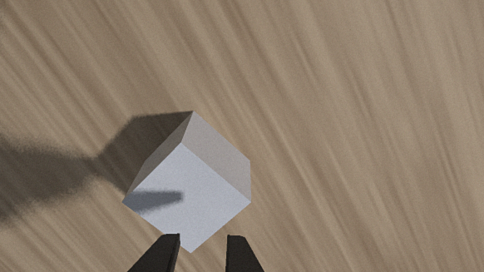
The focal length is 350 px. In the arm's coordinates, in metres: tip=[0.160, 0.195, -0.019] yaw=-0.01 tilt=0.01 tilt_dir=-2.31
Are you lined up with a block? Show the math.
Block: at (191, 183)
Where the gripper would land: (211, 189)
Gap right in the image ≈ -0.008 m
Gap up in the image ≈ 0.003 m
Image right, in the arm's axes = (cos(yaw), sin(yaw)) = (cos(-0.01), sin(-0.01)) = (1.000, -0.010)
Image up, in the arm's axes = (-sin(yaw), cos(yaw)) = (0.010, 1.000)
Move = gap right · image right + gap up · image up = -0.008 · (1.000, -0.010) + 0.003 · (0.010, 1.000) = (-0.008, 0.003) m
New position = tip + move = (0.160, 0.195) + (-0.008, 0.003) = (0.152, 0.198) m
Distance to move = √((-0.008)² + 0.003²) = 0.009 m
Lined up (within 0.02 m)? 0.009 < 0.02, so yes
